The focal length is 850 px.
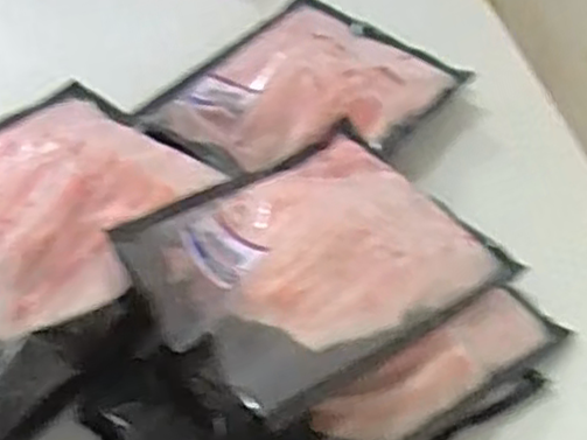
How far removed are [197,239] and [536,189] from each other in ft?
1.174

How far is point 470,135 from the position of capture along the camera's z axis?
0.814 meters

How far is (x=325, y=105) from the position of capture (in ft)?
2.357

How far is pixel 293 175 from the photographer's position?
0.662 m

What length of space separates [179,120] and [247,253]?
0.164 m

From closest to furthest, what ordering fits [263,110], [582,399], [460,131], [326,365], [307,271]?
[326,365], [307,271], [582,399], [263,110], [460,131]

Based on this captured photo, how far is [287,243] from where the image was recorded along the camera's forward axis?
58.4 centimetres

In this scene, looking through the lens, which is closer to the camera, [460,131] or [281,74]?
[281,74]

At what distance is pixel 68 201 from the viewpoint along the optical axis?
546 mm

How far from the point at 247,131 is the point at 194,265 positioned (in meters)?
0.175

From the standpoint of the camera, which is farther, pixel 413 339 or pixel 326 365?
pixel 413 339

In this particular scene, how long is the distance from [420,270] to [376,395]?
0.330 feet

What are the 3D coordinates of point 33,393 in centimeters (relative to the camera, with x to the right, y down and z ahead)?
(-15.0, 10.0, 47.8)

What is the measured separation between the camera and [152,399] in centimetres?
52.8

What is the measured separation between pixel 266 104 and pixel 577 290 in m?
0.296

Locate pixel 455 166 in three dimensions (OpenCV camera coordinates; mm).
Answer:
(146, -49, 782)

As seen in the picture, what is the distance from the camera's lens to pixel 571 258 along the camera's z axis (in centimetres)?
73.6

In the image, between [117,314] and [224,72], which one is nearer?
[117,314]

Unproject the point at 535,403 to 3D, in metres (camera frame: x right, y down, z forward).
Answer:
(0.174, 0.132, 0.623)

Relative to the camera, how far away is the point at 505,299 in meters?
0.643

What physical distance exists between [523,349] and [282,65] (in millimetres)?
305

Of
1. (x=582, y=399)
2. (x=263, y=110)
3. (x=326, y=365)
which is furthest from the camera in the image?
(x=263, y=110)

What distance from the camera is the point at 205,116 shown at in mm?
705
